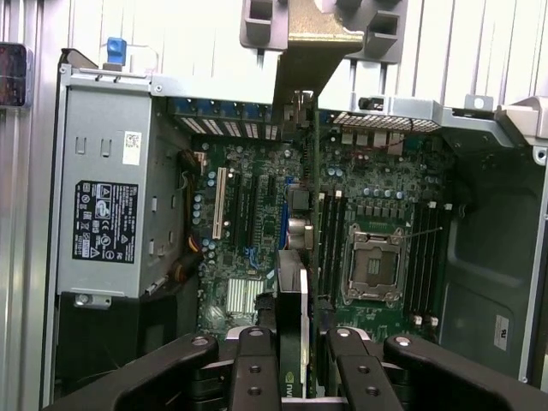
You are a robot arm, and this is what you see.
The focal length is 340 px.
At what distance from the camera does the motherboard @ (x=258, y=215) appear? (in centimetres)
Around 41.6 centimetres.

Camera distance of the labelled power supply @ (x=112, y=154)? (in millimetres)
Around 265 millimetres.

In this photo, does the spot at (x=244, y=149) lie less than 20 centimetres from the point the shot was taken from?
No.

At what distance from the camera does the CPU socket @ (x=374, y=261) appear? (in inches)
Around 16.5 inches.

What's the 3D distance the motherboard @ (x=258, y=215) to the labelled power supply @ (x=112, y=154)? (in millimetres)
Around 192 millimetres.

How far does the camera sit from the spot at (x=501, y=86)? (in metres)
Around 0.435 metres.

